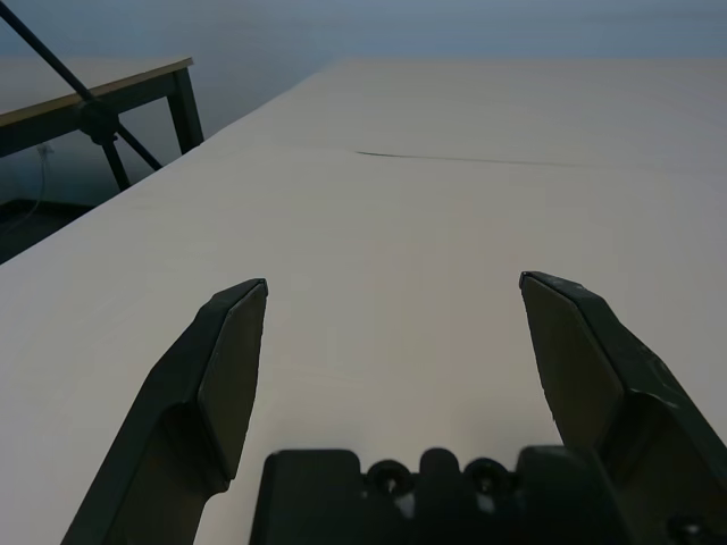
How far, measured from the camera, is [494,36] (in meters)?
0.900

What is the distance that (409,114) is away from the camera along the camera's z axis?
59.4 cm

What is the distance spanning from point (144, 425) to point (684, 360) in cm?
22.8

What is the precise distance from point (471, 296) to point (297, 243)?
4.95 inches

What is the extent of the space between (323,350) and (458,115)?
0.454 m

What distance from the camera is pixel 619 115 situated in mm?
549

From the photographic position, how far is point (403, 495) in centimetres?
6.0

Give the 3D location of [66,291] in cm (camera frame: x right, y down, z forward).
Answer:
(-17.9, 1.1, 26.9)

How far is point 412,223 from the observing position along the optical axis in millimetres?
333

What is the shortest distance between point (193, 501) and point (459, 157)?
0.418m

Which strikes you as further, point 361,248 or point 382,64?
point 382,64

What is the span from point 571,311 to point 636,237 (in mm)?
252

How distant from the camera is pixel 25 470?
167 millimetres

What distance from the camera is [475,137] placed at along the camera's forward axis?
50.0 cm

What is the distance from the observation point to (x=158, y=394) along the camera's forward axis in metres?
0.078

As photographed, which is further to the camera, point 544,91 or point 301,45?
point 301,45

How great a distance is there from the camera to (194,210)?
0.364 m

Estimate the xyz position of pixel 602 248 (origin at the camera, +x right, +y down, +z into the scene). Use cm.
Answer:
(15.6, -1.7, 29.4)

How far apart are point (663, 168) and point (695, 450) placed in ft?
1.387

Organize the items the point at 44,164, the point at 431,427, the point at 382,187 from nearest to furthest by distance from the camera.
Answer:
1. the point at 431,427
2. the point at 382,187
3. the point at 44,164

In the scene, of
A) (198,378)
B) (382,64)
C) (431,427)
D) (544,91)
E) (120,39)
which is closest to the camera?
(198,378)

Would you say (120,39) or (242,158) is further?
(120,39)

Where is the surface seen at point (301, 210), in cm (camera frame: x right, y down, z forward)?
(-4.9, -5.0, 35.6)
